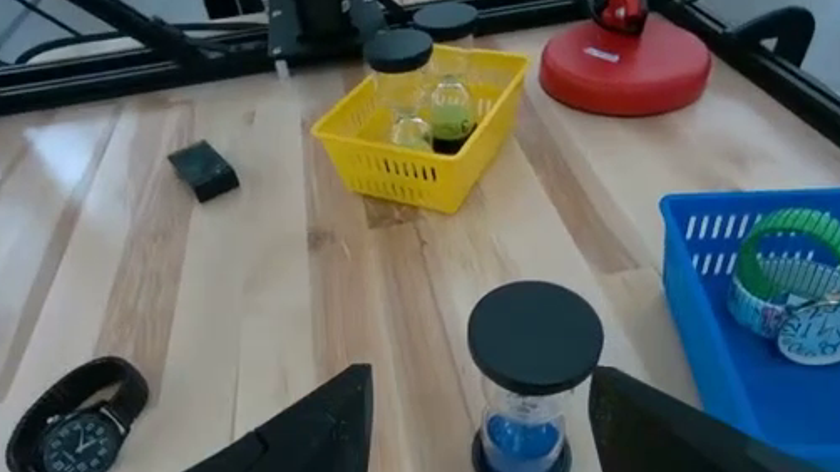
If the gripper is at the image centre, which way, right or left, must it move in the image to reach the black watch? Left.
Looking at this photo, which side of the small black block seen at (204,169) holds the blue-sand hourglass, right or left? Right.
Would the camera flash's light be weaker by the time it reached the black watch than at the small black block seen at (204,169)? No.
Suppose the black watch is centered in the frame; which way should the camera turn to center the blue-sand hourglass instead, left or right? Right.
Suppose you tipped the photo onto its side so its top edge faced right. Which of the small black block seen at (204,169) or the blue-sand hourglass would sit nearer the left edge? The blue-sand hourglass.
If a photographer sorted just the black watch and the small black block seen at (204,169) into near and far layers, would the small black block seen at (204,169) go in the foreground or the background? The background.
